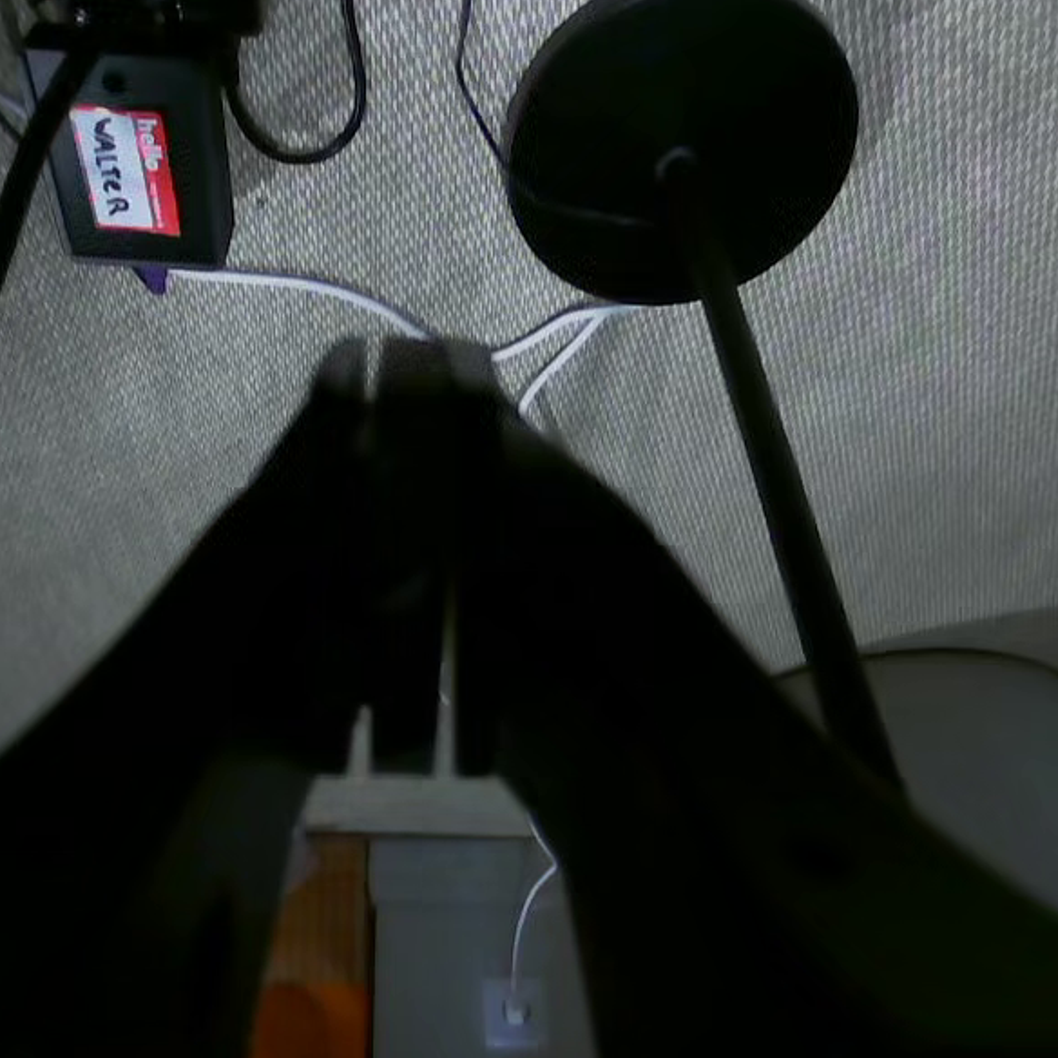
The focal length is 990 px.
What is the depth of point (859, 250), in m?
0.702
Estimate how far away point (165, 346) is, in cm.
75.8
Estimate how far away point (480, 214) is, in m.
0.672
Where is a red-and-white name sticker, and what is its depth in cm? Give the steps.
Position in the image: (120, 136)
Edge pixels: (115, 109), (135, 231)
Span in the image = sqrt((135 - 115)^2 + (231 - 109)^2) = 124 px
Physical span ≈ 6.7 cm
Depth = focal length * physical span / span in the image = 990 * 6.7 / 124 = 53.5 cm
